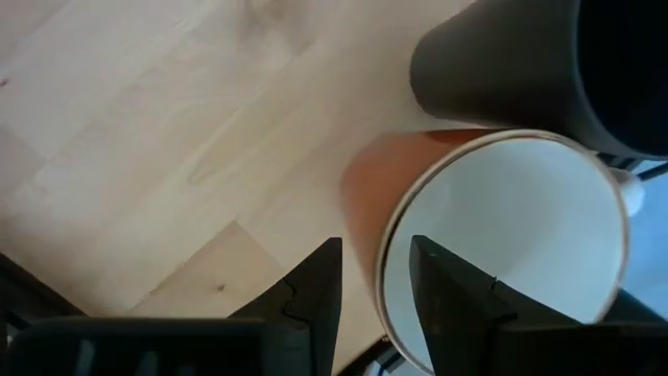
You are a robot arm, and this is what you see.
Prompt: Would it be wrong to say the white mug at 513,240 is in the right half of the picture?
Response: no

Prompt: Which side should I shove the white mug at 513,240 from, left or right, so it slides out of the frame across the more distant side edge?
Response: right

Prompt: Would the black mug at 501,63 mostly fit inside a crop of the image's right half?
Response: yes

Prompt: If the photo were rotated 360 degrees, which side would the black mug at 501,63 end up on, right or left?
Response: right

